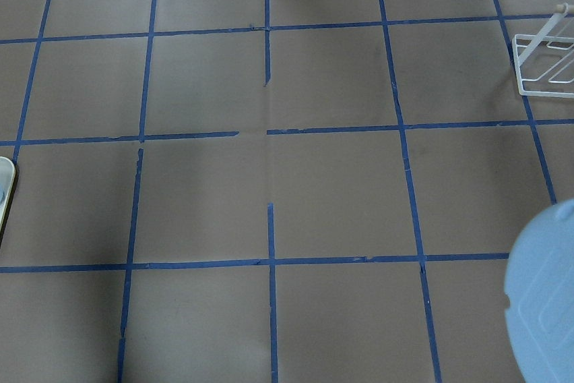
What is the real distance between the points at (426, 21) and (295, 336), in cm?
66.2
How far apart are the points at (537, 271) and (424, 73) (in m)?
0.721
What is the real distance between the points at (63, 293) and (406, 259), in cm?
56.9
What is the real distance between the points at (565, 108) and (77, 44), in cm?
96.7
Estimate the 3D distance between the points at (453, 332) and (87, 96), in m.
0.778
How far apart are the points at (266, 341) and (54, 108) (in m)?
0.599
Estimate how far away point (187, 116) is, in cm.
90.7
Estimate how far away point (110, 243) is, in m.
0.812
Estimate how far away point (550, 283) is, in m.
0.238
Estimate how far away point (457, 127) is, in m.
0.868
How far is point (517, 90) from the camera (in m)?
0.892
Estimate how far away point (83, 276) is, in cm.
79.5
